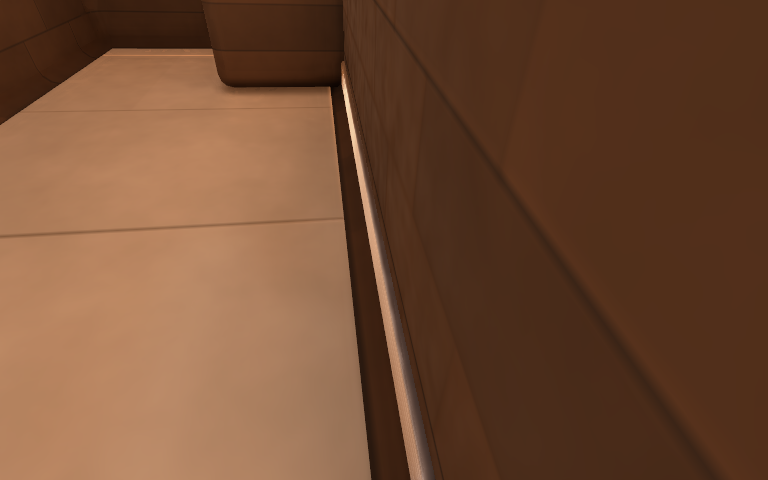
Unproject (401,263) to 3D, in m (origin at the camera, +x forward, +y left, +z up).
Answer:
(0.449, -0.020, -0.027)

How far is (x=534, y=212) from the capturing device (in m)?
0.150

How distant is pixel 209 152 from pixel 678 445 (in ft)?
3.514

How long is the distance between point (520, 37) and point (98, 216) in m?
0.876

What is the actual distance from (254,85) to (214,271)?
35.30 inches

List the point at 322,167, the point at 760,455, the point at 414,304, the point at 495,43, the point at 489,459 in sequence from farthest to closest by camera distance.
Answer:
1. the point at 322,167
2. the point at 414,304
3. the point at 489,459
4. the point at 495,43
5. the point at 760,455

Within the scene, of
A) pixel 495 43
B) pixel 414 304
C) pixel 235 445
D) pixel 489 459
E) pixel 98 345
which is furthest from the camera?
pixel 98 345

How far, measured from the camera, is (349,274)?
0.677 m

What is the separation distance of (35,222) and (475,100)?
0.904 metres

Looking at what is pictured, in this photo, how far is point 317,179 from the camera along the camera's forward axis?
91.3 centimetres

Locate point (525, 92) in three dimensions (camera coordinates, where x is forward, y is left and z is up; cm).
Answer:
(15.1, -5.4, 5.7)

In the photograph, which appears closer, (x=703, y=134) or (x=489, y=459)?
(x=703, y=134)

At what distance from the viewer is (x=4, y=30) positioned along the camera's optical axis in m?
1.167

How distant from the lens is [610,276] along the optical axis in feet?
0.363

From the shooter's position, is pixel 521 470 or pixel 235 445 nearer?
pixel 521 470

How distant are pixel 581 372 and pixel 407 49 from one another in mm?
312

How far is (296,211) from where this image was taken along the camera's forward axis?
32.00 inches

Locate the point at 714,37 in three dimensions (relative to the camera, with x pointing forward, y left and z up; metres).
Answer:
(0.077, -0.065, 0.040)

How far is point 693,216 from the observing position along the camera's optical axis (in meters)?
0.084

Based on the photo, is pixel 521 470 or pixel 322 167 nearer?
pixel 521 470

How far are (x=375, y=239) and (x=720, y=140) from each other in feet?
1.768

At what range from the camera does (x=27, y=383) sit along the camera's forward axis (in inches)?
19.80

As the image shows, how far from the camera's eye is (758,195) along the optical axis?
0.234 feet
